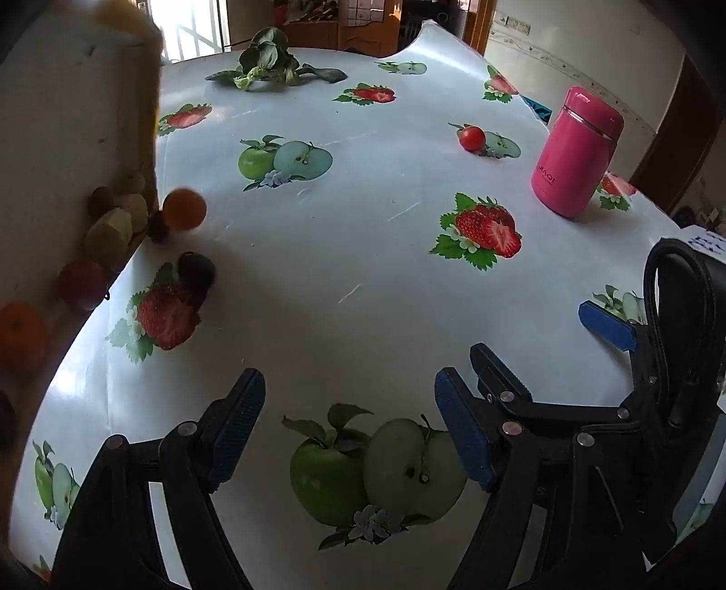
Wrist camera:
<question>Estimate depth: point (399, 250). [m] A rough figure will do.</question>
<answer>0.19 m</answer>
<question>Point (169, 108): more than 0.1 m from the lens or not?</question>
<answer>yes</answer>
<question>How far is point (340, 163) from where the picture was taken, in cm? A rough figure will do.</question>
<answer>24 cm</answer>
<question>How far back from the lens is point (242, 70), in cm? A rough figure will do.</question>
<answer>31 cm</answer>
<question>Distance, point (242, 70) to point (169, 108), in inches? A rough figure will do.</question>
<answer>5 in</answer>
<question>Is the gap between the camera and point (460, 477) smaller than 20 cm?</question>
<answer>yes</answer>
